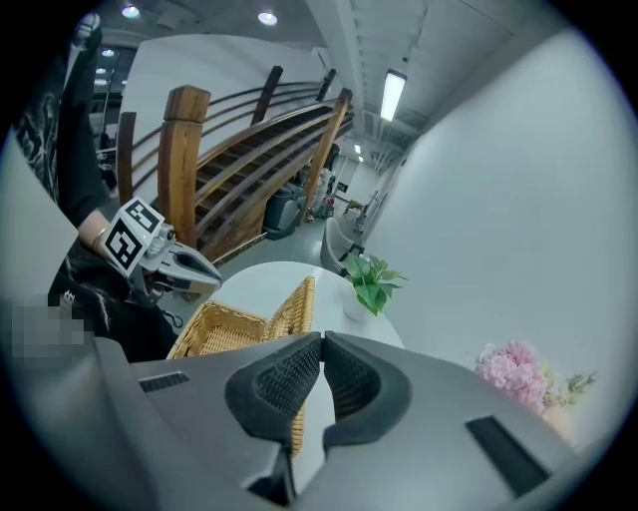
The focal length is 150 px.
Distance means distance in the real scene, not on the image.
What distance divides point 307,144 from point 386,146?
2536mm

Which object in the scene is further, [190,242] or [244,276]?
[190,242]

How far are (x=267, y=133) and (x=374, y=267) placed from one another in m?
2.71

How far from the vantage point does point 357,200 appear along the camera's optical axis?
411.2 cm

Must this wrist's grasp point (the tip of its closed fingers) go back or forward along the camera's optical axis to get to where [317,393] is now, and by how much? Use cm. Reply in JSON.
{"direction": "forward", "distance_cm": 12.7}

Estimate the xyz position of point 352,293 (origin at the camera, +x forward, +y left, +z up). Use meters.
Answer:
(0.413, -0.084, -0.103)

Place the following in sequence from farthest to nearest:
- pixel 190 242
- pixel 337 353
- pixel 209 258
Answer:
pixel 209 258 > pixel 190 242 > pixel 337 353

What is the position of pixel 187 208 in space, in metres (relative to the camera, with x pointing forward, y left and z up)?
(0.641, 0.731, 0.267)

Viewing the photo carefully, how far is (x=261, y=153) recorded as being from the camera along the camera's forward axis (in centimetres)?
102.9

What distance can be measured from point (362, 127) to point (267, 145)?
3.47 metres

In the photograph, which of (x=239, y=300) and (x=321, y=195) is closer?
(x=239, y=300)

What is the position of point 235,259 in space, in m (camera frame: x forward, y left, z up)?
(1.559, 0.970, -0.032)

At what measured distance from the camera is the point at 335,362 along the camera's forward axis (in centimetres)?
8.9

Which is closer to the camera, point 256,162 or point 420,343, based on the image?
point 420,343

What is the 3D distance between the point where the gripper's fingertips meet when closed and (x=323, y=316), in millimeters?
319

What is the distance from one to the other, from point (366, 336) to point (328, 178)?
3.27 metres

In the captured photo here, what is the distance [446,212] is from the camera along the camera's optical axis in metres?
0.61

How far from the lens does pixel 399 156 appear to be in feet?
10.55

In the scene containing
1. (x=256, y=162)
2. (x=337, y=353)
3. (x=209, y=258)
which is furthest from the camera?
(x=256, y=162)

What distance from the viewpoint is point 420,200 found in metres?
1.02

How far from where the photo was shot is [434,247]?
24.10 inches

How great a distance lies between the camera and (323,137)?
2.06 metres

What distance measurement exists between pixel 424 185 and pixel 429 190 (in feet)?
0.62

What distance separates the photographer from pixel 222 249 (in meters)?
1.29

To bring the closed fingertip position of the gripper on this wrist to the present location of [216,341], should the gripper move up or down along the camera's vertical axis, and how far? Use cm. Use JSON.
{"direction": "down", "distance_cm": 11.5}

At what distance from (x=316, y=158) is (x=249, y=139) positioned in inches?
44.09

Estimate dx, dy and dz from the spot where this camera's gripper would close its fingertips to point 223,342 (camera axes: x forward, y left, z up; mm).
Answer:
(138, 188, -117)
